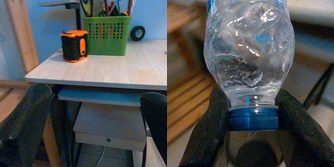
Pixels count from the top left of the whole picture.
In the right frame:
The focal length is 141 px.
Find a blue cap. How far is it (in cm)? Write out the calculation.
Location: (253, 118)
Endpoints: (253, 106), (253, 130)
Size in pixels = 130 - 106 = 24 px
Actual size ≈ 1.1 cm
Distance = focal length × actual size / size in pixels = 141 × 1.1 / 24 = 6.5 cm
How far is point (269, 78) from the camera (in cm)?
8.0
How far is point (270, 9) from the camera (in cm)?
8.2
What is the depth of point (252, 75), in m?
0.080
